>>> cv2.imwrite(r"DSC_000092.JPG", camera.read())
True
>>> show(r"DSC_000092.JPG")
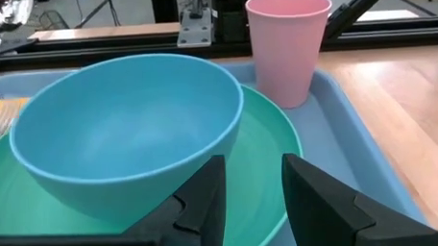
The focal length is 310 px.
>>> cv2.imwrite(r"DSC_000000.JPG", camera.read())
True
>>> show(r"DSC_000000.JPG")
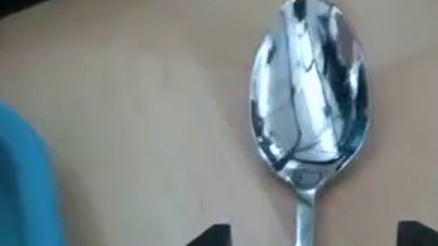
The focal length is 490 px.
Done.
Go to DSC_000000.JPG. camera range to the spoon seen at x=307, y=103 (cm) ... 15.4
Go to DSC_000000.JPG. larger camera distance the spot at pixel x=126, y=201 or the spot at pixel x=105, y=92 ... spot at pixel x=105, y=92
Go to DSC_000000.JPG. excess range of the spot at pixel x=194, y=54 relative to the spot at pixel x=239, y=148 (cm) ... 3.4
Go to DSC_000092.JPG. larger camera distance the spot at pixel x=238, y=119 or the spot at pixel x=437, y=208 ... spot at pixel x=437, y=208
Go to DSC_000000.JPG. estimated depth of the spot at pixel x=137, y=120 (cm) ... 18.4
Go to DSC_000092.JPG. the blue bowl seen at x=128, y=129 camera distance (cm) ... 27.2
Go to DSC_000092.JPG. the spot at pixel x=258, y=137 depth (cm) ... 27.8
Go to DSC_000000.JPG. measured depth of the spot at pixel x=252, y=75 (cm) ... 17.3
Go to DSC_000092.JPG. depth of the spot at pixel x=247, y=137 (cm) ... 28.2
